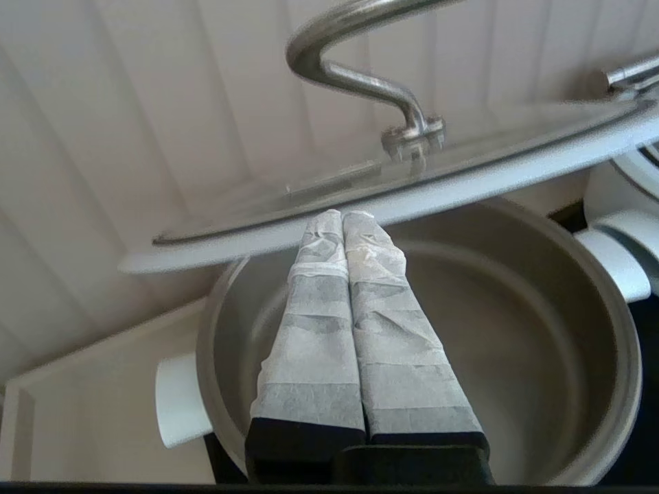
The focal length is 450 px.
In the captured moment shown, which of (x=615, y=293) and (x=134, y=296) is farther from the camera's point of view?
(x=134, y=296)

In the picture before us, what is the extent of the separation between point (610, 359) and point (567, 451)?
0.246ft

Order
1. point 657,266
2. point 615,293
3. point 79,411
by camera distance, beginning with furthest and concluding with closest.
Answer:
point 79,411, point 657,266, point 615,293

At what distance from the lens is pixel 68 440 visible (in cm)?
43.1

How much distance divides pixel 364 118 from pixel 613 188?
0.258 m

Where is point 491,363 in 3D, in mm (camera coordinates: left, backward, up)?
(-152, -426, -110)

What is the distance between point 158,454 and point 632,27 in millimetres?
733

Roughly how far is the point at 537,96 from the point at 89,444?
64.6 centimetres

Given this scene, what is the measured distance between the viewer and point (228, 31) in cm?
37.8

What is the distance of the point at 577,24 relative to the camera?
53.7cm

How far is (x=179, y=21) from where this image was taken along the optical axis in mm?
358

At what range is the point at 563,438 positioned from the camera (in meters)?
0.349

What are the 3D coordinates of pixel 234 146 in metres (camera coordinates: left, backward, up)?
(0.095, -0.444, 0.101)

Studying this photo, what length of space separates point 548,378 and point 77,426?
45.4cm

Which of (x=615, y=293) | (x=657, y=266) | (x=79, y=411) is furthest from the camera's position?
(x=79, y=411)

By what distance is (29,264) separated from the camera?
1.375ft

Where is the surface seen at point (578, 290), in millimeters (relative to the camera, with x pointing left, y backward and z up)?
(-203, -376, -36)

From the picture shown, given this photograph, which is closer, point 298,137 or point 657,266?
point 657,266

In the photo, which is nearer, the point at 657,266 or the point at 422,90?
the point at 657,266

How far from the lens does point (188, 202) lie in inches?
18.02

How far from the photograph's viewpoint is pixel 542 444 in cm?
36.2

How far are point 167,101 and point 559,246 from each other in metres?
0.359

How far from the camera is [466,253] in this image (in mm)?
470
